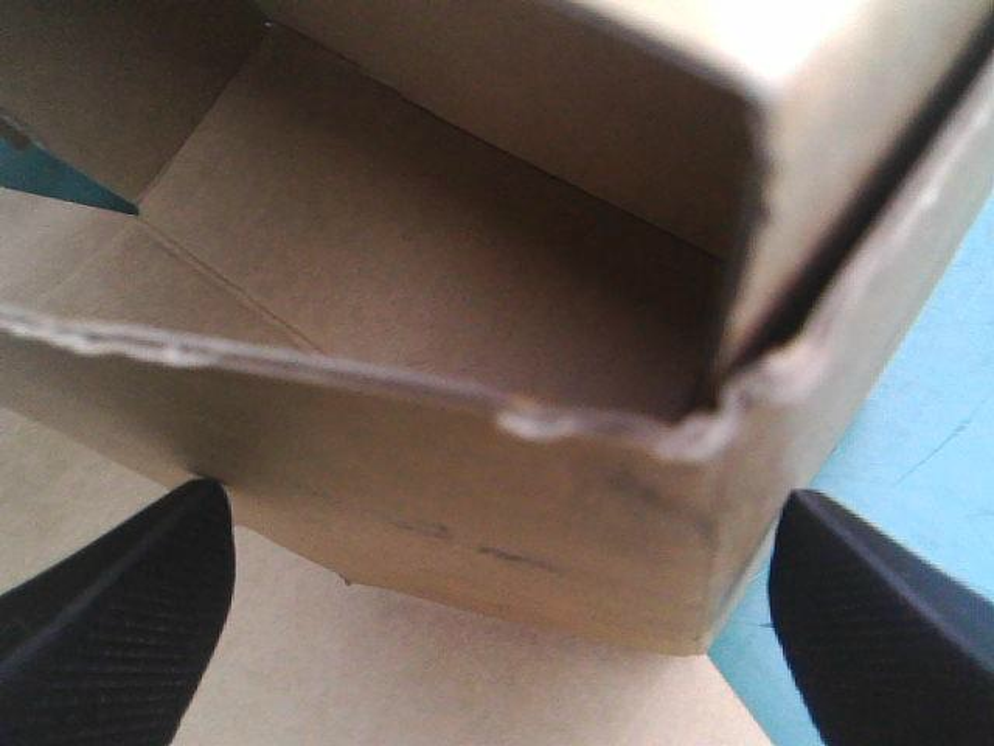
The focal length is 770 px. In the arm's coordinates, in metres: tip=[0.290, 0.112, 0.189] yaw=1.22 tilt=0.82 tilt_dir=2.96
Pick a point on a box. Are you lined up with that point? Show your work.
Box: at (443, 348)
Going straight down, the gripper lands at: (560, 613)
Gap right in the picture ≈ -0.038 m
Gap up in the picture ≈ 0.084 m
Picture right, in the arm's axes = (cos(yaw), sin(yaw)) = (cos(1.22), sin(1.22)) = (0.344, 0.939)
Picture up, in the arm's axes = (-sin(yaw), cos(yaw)) = (-0.939, 0.344)
Move = gap right × picture right + gap up × picture up = -0.038 × (0.344, 0.939) + 0.084 × (-0.939, 0.344) = (-0.092, -0.007) m
Target = tip + move = (0.290, 0.112) + (-0.092, -0.007) = (0.198, 0.105) m
Distance to move = √((-0.092)² + (-0.007)²) = 0.092 m
Lined up (within 0.02 m)? 0.092 ≥ 0.02, so no
